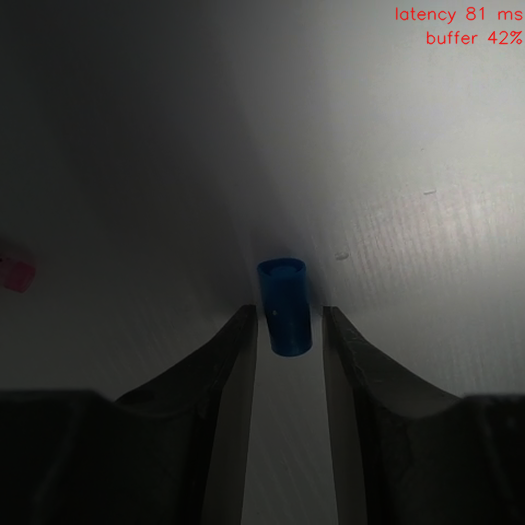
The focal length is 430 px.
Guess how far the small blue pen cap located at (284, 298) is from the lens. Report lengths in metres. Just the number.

0.137

